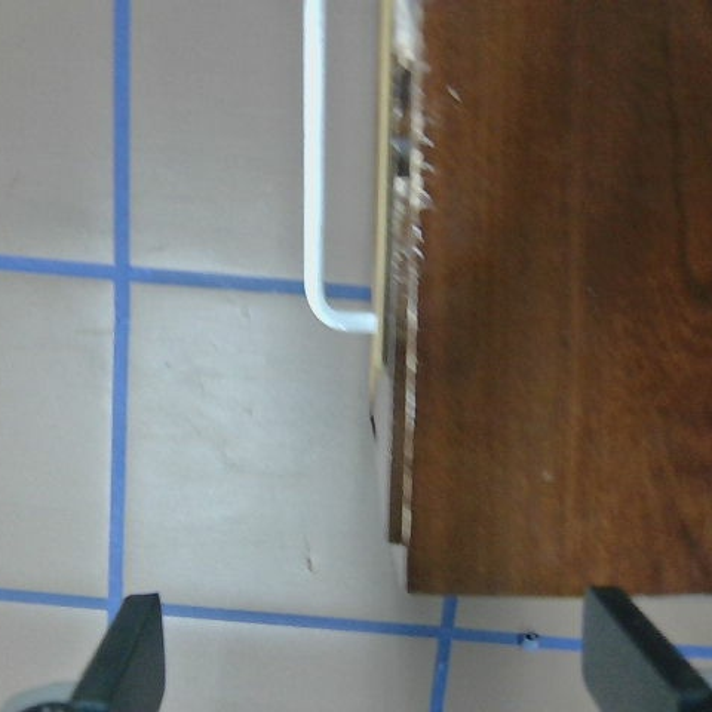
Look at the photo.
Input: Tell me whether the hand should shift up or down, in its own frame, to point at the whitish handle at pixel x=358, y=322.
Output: The gripper should go up.
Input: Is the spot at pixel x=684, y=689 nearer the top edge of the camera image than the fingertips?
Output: No.
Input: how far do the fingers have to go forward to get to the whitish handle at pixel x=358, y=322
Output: Roughly 163 millimeters ahead of the tips.
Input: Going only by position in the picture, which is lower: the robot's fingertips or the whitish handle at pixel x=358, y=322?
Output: In the picture, the robot's fingertips appear lower than the whitish handle at pixel x=358, y=322.
